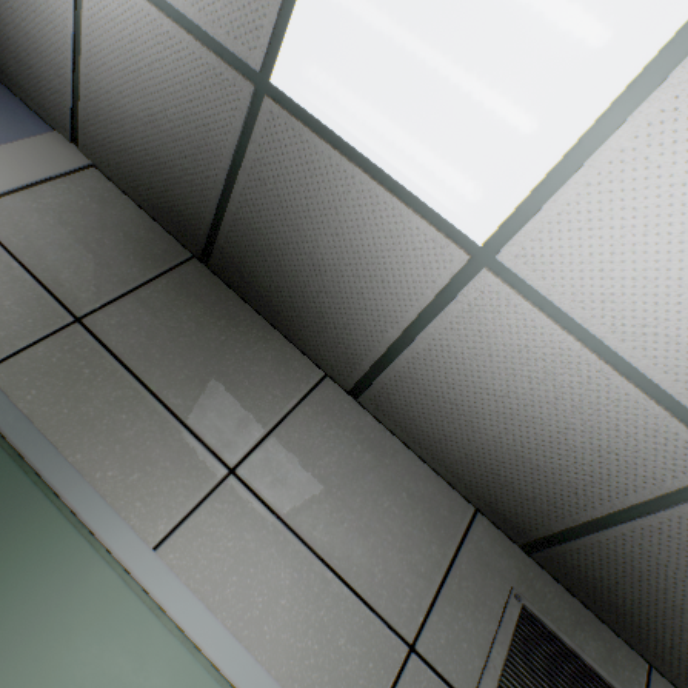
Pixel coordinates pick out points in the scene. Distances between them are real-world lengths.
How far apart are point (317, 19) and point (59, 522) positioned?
1.84 m

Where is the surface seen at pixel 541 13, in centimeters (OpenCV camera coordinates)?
(48, -83, 127)

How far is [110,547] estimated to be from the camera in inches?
62.1

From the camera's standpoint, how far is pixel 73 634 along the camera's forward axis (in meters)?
1.42

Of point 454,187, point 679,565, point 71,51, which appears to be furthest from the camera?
point 71,51

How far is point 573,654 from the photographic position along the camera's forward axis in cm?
217

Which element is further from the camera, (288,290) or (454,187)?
(288,290)

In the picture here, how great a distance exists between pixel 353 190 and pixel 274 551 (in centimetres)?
137

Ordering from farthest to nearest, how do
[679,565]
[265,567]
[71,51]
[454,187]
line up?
[71,51], [679,565], [265,567], [454,187]

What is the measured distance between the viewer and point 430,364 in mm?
2039

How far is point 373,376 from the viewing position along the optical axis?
2.26 m

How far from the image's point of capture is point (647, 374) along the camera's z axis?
163 centimetres

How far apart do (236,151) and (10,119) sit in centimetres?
150

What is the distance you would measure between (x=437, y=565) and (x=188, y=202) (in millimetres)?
1947

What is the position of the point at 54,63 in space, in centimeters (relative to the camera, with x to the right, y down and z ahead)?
(-143, -139, 223)

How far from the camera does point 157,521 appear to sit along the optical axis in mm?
1710

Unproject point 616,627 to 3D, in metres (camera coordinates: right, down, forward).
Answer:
(1.13, 1.19, 2.29)

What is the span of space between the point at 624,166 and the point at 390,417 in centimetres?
135

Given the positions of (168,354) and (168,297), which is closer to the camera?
(168,354)

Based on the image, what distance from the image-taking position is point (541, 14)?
127 centimetres

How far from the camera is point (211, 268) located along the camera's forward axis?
243 centimetres

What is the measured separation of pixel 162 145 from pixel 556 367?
1.87 meters

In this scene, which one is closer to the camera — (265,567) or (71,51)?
(265,567)
